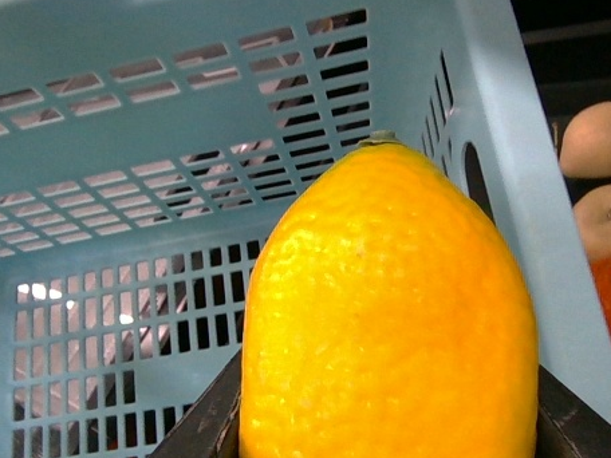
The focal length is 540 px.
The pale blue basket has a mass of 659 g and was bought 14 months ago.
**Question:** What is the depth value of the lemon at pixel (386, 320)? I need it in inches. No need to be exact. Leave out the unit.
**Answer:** 3

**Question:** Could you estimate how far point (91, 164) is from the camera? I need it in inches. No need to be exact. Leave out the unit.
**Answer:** 11

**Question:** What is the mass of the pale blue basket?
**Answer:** The pale blue basket has a mass of 659 g.

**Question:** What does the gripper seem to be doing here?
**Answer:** Moving a yellow-orange object over a basket

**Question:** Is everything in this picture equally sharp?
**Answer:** No, the nearest object is blurry.

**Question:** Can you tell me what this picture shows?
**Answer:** A smooth yellow-orange, rounded object is held close to the camera above a pale blue plastic basket with slotted sides.

